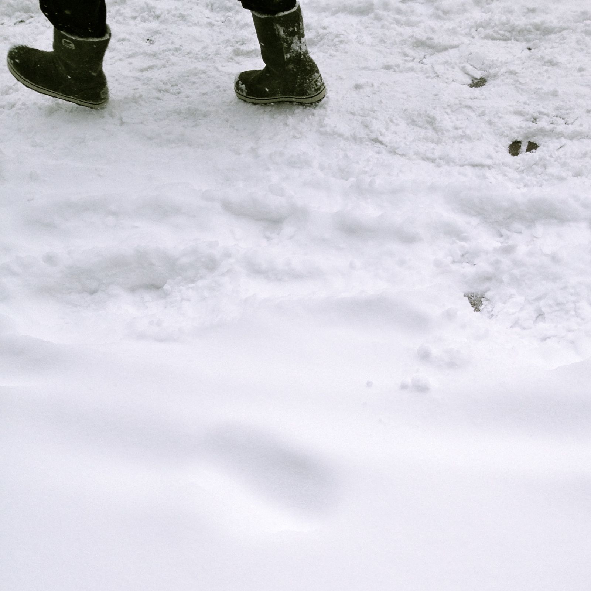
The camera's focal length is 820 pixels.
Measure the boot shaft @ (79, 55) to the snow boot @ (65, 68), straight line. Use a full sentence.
The boot shaft @ (79, 55) and the snow boot @ (65, 68) sit about 0.08 metres from each other.
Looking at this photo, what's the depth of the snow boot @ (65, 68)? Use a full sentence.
Looking through the camera, the snow boot @ (65, 68) is about 2.39 metres away.
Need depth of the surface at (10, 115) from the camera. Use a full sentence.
Along the camera's viewing axis, the surface at (10, 115) is 2.46 metres out.
